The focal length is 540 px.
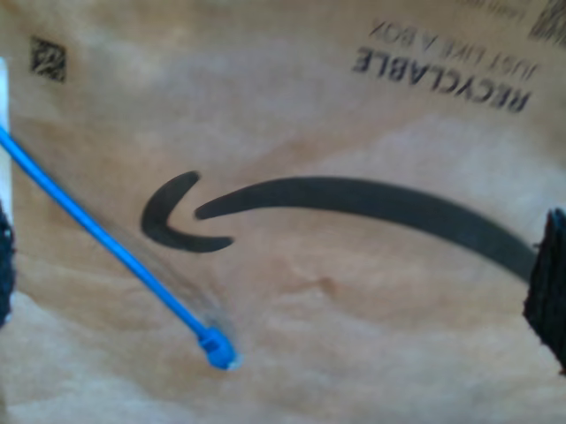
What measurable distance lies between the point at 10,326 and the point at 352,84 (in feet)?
0.834

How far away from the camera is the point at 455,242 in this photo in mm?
309

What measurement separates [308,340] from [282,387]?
4.0cm

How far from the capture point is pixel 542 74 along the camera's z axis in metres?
0.271

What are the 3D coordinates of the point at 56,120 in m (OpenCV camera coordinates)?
(-0.120, -0.046, 0.279)

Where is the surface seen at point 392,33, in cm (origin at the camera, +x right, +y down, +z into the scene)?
(5.0, -8.6, 26.3)

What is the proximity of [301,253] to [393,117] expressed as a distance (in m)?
0.094

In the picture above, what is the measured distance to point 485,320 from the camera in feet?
1.079

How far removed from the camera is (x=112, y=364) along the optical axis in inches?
13.68

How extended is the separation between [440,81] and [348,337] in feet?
0.537

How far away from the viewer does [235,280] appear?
324mm

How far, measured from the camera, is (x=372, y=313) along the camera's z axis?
1.083 feet

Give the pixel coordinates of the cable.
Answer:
(107, 238)

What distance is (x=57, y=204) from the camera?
0.302 meters

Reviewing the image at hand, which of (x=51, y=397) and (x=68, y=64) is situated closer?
(x=68, y=64)

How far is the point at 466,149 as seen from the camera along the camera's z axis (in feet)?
0.941
